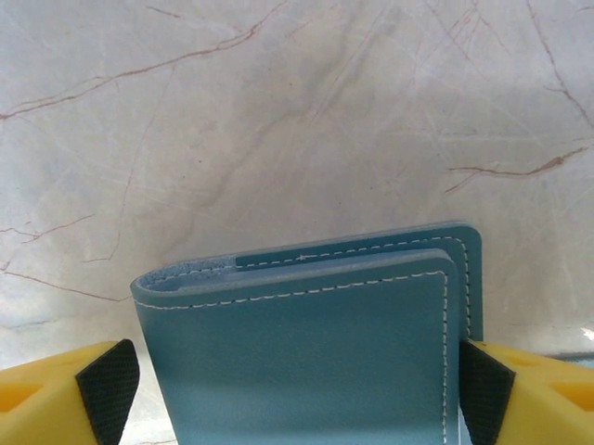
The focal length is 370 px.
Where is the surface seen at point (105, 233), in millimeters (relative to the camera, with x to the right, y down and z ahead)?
(-47, 2, 90)

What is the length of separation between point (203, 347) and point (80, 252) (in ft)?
0.138

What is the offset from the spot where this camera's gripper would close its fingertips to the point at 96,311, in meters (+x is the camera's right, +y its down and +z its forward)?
(-0.053, -0.012, 0.005)

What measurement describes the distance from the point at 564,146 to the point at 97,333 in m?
0.125

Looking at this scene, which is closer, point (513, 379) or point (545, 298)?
point (513, 379)

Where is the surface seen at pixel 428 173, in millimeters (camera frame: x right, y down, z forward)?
(31, -11, 84)

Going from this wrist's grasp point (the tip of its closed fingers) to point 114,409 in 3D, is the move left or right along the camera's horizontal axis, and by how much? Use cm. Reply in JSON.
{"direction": "left", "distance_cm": 4.1}

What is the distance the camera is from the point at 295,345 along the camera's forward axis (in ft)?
0.257

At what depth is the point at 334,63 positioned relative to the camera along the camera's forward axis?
0.253 ft

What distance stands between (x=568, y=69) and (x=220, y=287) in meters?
0.086

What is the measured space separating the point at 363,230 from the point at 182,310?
0.045 metres

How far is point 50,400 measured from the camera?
0.062 meters

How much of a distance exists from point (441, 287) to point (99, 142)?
8.2 centimetres

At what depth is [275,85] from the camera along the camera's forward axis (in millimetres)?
79

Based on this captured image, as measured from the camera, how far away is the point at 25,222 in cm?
9.0

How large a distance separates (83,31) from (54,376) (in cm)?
7.1

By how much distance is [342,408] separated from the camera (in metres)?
0.083

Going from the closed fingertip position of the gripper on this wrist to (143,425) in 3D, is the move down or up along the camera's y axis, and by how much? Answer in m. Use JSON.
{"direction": "down", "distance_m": 0.026}

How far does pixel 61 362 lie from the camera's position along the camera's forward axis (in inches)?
2.99

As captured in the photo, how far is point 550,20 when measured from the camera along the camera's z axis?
0.073 metres

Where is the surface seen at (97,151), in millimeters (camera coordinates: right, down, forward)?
(-45, -17, 84)

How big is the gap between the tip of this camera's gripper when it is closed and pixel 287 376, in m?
0.012

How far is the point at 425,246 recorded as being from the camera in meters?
0.085
